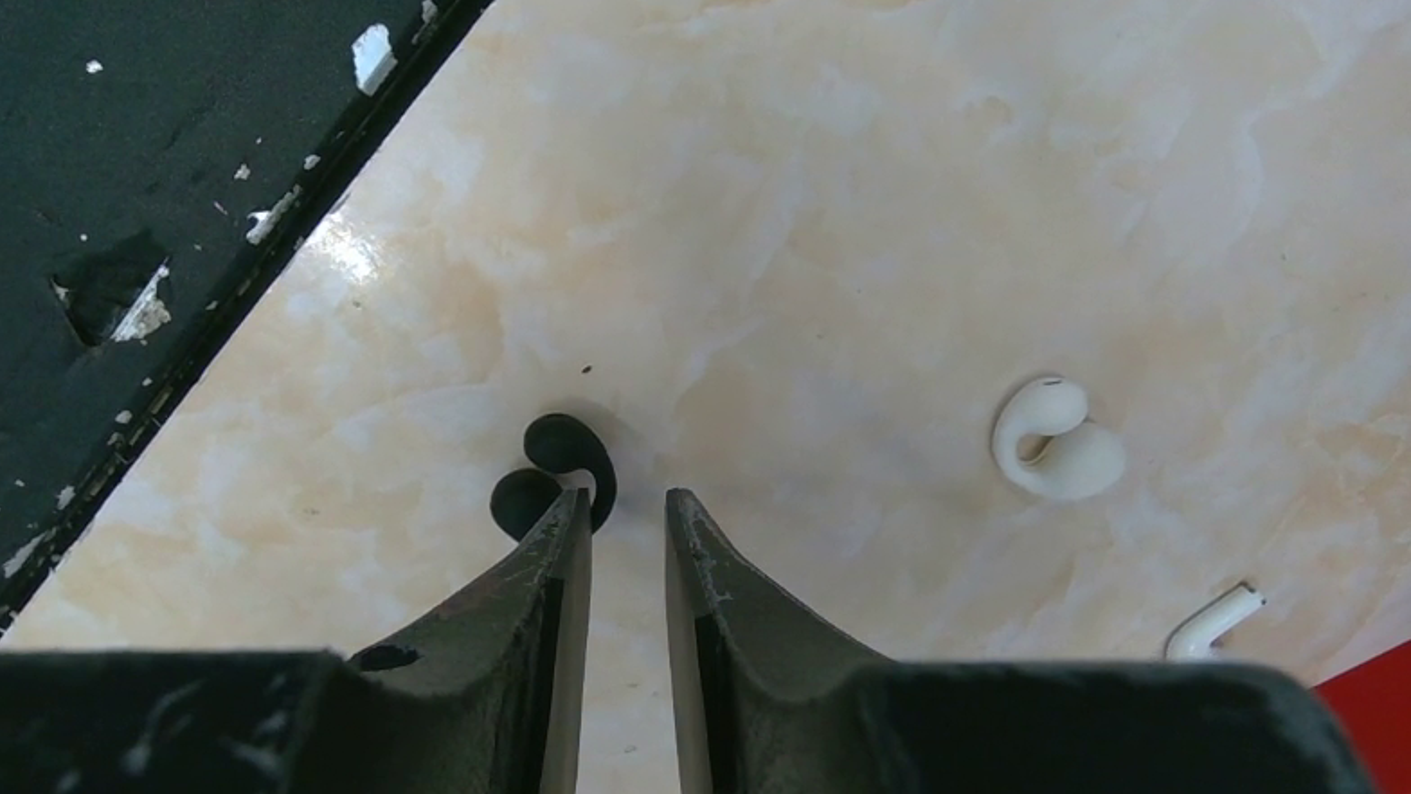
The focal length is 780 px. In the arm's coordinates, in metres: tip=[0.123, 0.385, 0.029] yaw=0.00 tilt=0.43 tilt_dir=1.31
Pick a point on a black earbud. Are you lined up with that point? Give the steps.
Black earbud: pixel (566, 449)
Spot straight below the gripper: (620, 465)
Offset right in the image ~ -0.011 m
Offset up in the image ~ 0.006 m
Image right, in the arm's axes = (cos(yaw), sin(yaw)) = (cos(0.00), sin(0.00)) = (1.000, 0.000)
Image up, in the arm's axes = (-sin(yaw), cos(yaw)) = (0.000, 1.000)
Move = offset right * image right + offset up * image up = -0.011 * (1.000, 0.000) + 0.006 * (0.000, 1.000) = (-0.011, 0.006) m
Goal = tip + move = (0.123, 0.385) + (-0.011, 0.006) = (0.112, 0.391) m
Length of the move = sqrt((-0.011)**2 + 0.006**2) = 0.013 m
Lined up (within 0.02 m)? 0.013 < 0.02, so yes
